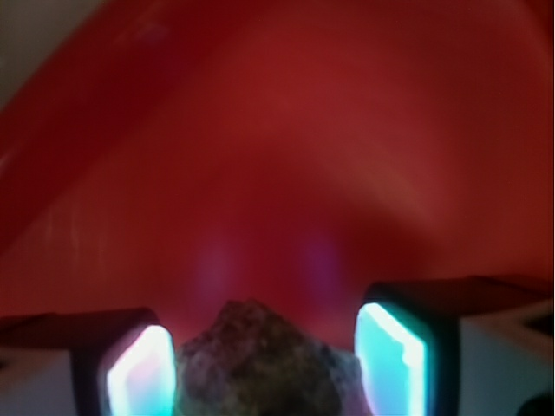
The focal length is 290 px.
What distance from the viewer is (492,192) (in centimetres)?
8.5

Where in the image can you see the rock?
[260,360]

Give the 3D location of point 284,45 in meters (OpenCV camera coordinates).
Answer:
(0.006, -0.048, 0.081)

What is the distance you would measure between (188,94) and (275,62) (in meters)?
0.03

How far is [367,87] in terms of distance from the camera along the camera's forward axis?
0.08m

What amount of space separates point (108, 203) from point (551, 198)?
14.4 centimetres

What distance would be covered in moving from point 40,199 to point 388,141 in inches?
4.38

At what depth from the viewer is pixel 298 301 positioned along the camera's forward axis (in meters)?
0.09

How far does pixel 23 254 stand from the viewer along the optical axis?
91 millimetres

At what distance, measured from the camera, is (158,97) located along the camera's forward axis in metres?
0.08

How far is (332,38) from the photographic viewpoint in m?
0.08

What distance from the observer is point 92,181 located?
0.288ft

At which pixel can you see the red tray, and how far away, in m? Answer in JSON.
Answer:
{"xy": [277, 130], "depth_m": 0.084}

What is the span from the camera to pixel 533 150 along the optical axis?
0.08 metres

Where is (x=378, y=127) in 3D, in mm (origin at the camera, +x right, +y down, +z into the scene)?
(34, -25, 83)
